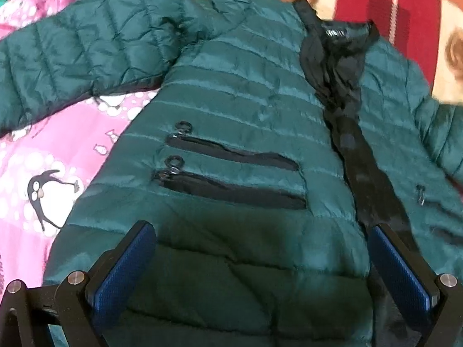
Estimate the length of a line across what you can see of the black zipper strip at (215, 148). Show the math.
Actual size ≈ 11.2 cm
Edge pixels: (166, 139), (298, 165)
Apparent size = √((298 - 166)² + (165 - 139)²) = 135 px
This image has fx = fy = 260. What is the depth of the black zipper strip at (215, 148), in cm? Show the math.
Distance from the camera = focal length × actual size / apparent size = 260 × 11.2 / 135 = 21.6 cm
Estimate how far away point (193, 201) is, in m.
0.16
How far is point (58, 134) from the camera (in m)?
0.19
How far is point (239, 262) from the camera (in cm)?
13.8
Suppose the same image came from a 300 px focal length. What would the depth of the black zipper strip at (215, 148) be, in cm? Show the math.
Distance from the camera = focal length × actual size / apparent size = 300 × 11.2 / 135 = 24.9 cm
